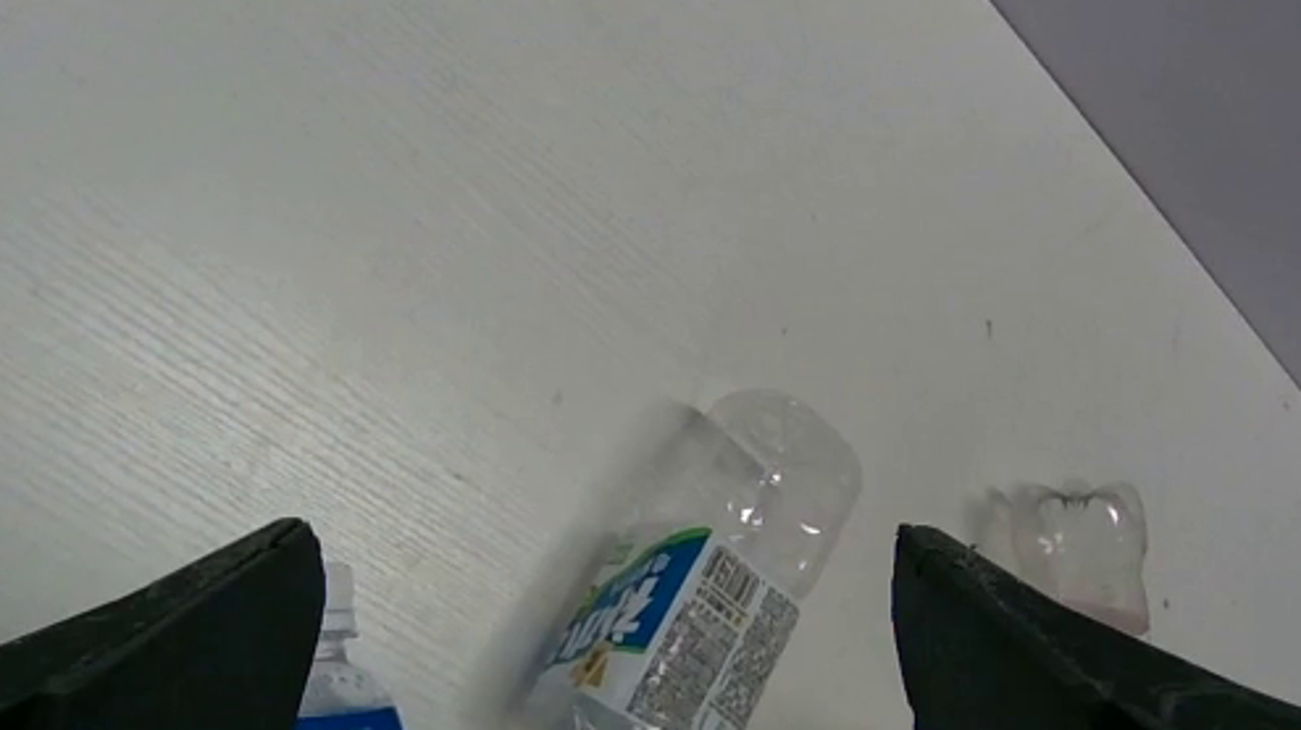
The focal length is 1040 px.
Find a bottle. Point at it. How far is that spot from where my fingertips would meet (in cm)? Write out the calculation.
Where the fingertips would meet: pixel (602, 549), depth ≈ 14.9 cm
Bottle: pixel (650, 684), depth ≈ 33.6 cm
Ahead = object depth - fingertip depth = 33.6 - 14.9 = 18.7 cm
Right of the fingertips ≈ 0.9 cm
Down from the fingertips ≈ 6.5 cm
Distance = sqrt(ahead^2 + right^2 + down^2) = sqrt(18.7^2 + 0.9^2 + 6.5^2) = 19.8 cm
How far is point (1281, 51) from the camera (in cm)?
52.7
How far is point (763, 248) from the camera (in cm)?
46.4
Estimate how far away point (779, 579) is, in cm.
36.7
